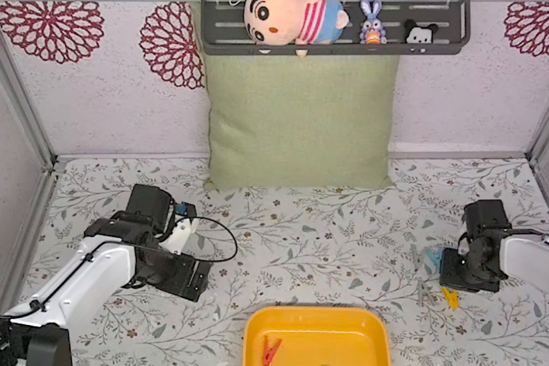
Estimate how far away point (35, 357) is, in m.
0.456
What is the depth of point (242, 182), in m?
1.139
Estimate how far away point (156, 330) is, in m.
0.960
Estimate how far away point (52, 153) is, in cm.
125.8
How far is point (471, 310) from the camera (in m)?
0.979
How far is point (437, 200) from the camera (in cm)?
115.8
